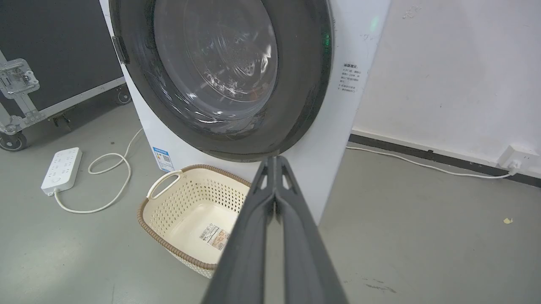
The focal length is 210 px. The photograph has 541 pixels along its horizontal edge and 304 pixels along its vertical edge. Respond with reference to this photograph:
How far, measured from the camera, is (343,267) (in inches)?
22.05

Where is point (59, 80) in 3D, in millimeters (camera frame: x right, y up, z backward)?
(-941, 314, -884)

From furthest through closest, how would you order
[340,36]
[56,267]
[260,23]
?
[56,267], [260,23], [340,36]

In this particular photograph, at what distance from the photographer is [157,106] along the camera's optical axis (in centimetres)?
53.6

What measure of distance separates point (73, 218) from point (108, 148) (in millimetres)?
379

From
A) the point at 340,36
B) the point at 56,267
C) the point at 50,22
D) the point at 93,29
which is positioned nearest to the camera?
the point at 340,36

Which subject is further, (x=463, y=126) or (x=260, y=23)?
(x=463, y=126)

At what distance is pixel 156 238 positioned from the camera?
0.448 meters

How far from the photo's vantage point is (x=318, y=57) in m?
0.311

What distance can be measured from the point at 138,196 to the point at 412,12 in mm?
1141

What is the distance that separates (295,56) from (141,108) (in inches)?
20.07

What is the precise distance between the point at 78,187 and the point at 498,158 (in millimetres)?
1686

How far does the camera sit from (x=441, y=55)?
2.307 feet

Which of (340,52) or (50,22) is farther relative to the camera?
(50,22)

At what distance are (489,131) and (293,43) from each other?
94.5 cm

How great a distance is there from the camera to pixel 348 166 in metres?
0.885

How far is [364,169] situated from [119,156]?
3.456ft

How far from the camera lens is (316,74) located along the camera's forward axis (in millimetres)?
325

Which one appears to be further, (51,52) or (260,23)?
(51,52)

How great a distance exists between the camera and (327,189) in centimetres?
51.7

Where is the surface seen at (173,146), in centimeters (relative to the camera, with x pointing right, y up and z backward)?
(-30.7, 1.3, -66.5)

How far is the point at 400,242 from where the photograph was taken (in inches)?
24.45

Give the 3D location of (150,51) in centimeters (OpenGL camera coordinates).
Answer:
(-27.8, 23.3, -47.7)
